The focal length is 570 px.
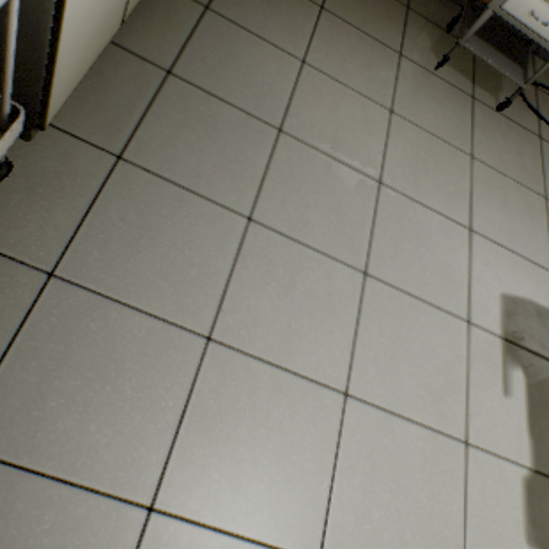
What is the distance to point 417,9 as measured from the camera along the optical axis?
10.9 ft

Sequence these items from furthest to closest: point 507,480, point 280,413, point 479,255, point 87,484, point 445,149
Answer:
point 445,149
point 479,255
point 507,480
point 280,413
point 87,484

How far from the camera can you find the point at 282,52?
2594 millimetres

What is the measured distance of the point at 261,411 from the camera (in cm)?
178

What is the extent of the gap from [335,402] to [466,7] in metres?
2.48

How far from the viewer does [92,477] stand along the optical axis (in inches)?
59.8

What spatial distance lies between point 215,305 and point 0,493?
0.76 metres

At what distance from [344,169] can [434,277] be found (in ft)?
1.97

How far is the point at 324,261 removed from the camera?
2.14 m

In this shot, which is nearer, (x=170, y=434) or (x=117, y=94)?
(x=170, y=434)

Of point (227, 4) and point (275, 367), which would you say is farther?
point (227, 4)

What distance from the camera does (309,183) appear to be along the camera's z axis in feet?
7.50

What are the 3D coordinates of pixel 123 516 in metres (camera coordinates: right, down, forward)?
(-0.37, 0.60, 1.51)

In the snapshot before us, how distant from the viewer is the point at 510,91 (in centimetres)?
334

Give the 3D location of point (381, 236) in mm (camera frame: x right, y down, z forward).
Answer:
(450, -164, 2322)

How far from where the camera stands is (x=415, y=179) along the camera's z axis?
8.45 ft

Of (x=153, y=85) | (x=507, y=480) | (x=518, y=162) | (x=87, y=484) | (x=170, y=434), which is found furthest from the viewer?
(x=518, y=162)

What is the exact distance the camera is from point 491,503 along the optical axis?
1.97 meters

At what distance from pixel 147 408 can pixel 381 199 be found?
1.33 meters

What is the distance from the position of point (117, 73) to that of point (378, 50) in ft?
4.83

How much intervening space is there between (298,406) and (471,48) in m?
2.19

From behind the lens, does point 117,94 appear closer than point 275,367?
No

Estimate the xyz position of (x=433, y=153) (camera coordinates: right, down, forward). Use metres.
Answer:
(0.79, -0.61, 2.72)
